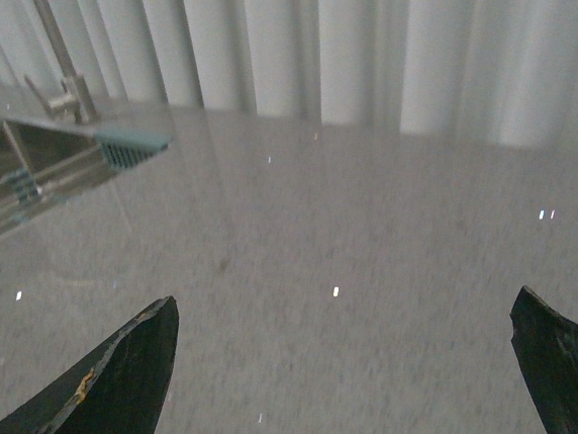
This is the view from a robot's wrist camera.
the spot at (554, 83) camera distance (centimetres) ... 53
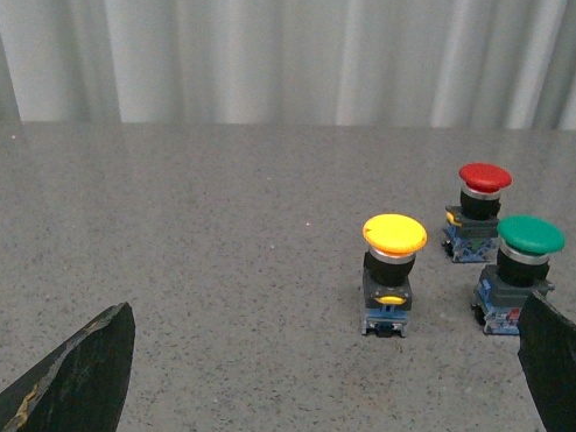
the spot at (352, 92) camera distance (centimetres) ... 66
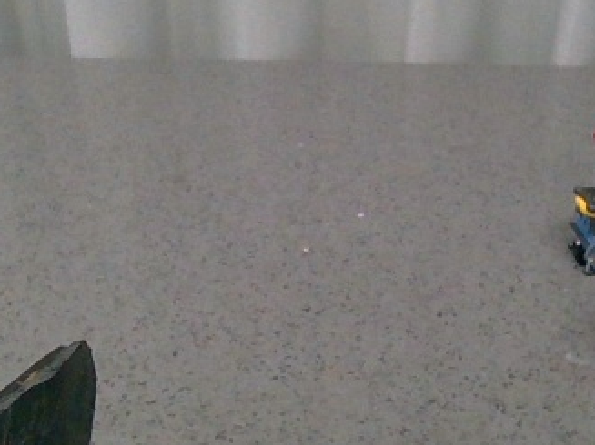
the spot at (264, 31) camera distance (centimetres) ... 66
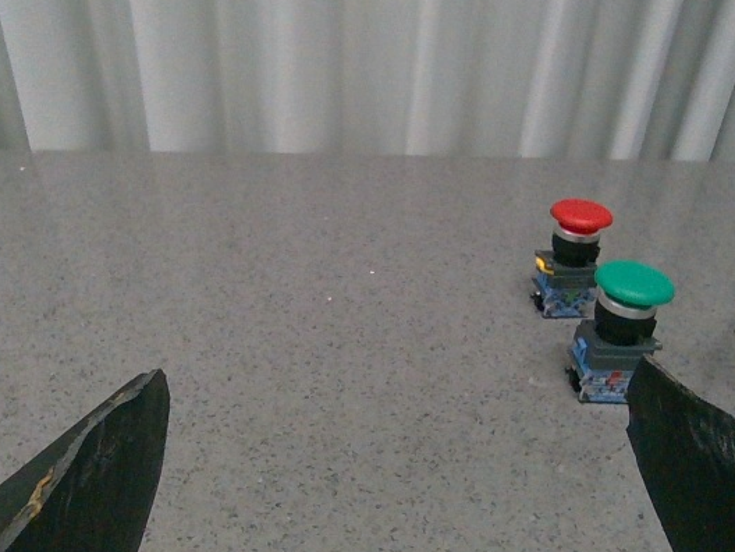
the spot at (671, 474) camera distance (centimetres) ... 9
